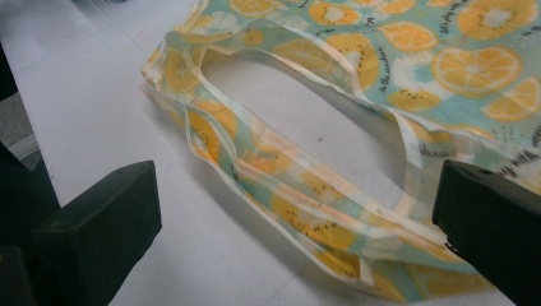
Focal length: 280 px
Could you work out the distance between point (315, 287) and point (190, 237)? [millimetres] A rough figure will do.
Roughly 73 mm
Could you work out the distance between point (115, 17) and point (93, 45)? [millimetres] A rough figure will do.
Roughly 47 mm
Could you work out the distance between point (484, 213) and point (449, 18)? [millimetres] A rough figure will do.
Roughly 213 mm
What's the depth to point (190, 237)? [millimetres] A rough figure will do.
Roughly 156 mm
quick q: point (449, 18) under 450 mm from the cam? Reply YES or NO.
YES
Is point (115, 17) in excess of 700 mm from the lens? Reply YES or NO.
NO
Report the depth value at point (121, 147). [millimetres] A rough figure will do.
Roughly 199 mm
